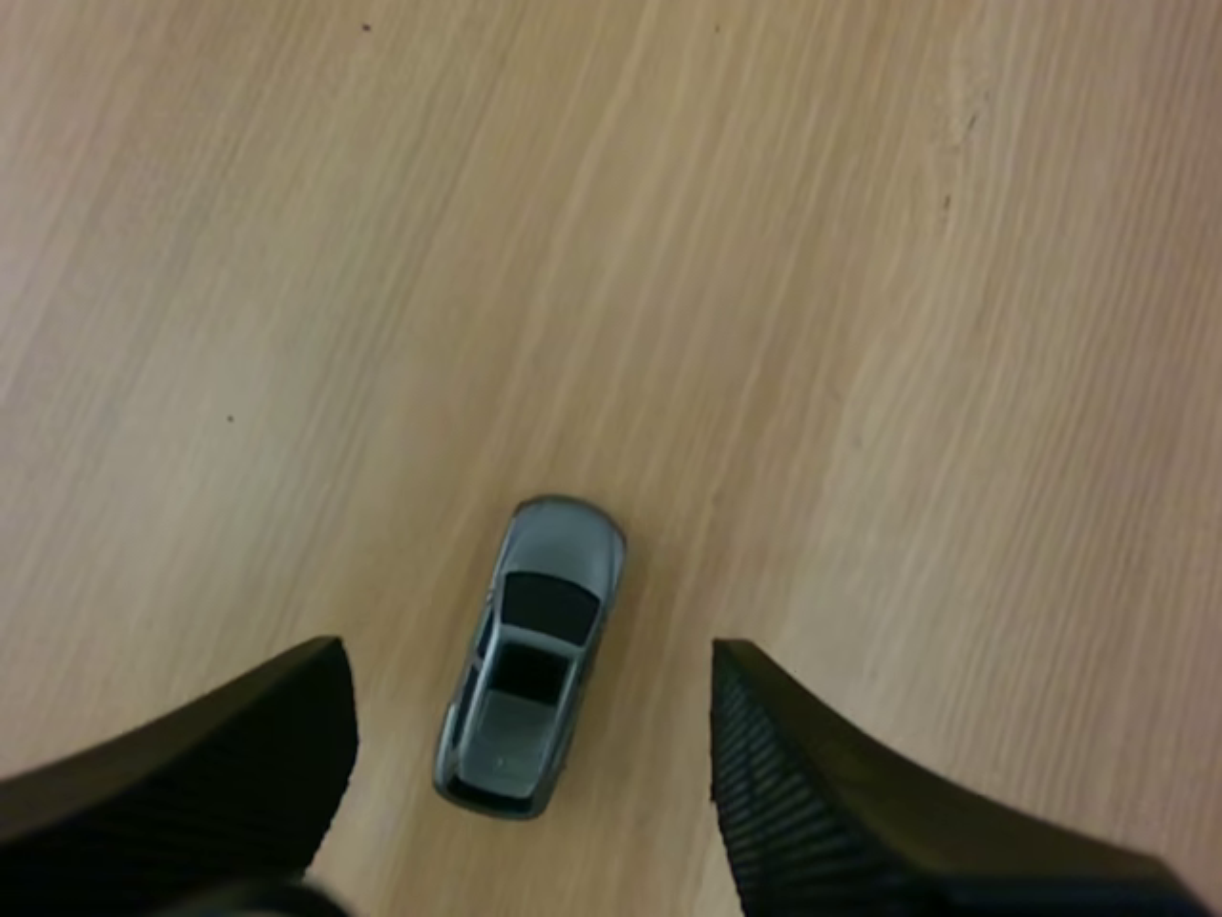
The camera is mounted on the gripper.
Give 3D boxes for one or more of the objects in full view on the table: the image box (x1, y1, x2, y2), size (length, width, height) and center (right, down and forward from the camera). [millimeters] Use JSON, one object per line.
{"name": "gray toy car", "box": [433, 497, 626, 820], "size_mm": [66, 27, 21], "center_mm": [-17, 42, 162]}

